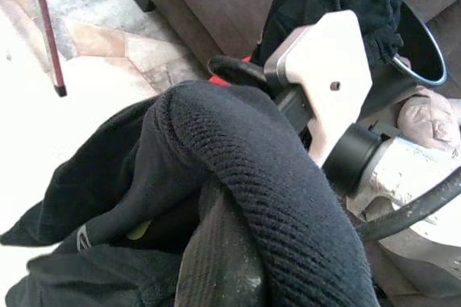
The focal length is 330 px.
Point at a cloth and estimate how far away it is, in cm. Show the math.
Location: (429, 120)
Opposite edges: (401, 110), (459, 128)
Apparent span = √((459 - 401)² + (128 - 110)²) = 61 px
True span ≈ 18.6 cm
Depth = focal length · true span / apparent span = 330 · 18.6 / 61 = 100.6 cm
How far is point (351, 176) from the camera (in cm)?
20.7
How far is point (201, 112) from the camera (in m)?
0.075
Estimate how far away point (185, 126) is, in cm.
7.5
